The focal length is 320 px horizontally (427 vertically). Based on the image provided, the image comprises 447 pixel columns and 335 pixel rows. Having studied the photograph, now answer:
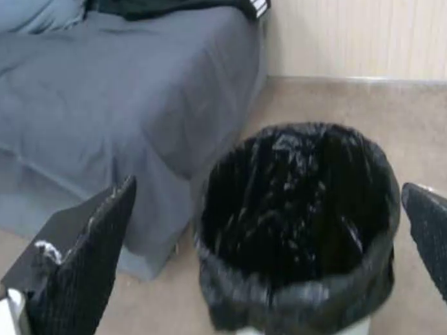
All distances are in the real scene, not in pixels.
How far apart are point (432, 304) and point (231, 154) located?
1.337 feet

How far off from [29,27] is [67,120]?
2.187 feet

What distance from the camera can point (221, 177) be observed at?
456 millimetres

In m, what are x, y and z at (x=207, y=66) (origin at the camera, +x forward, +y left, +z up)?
(0.709, 0.035, 0.167)

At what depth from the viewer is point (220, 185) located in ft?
1.49

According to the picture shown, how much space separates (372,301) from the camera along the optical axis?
1.079ft

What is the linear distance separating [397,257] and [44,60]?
2.952 ft

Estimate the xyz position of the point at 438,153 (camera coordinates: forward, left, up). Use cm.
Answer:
(77.8, -53.6, 2.6)

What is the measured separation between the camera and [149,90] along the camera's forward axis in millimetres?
590

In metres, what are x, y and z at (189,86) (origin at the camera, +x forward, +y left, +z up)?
(0.644, 0.068, 0.120)

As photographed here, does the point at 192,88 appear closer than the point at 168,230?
No

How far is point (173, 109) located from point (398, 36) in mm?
769

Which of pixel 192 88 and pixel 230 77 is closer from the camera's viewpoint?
pixel 192 88

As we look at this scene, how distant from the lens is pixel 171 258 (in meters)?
0.73

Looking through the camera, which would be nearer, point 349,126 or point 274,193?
point 274,193

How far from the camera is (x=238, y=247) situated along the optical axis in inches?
20.07

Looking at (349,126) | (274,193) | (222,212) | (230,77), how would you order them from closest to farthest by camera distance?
(222,212) → (274,193) → (230,77) → (349,126)

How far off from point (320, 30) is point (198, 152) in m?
0.63

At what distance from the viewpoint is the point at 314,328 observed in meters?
0.31

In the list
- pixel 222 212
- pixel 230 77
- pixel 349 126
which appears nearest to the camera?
pixel 222 212

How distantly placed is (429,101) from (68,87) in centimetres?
96.8

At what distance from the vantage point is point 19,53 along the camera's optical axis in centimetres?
91.2

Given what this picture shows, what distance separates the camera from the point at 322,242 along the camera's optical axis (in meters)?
0.54
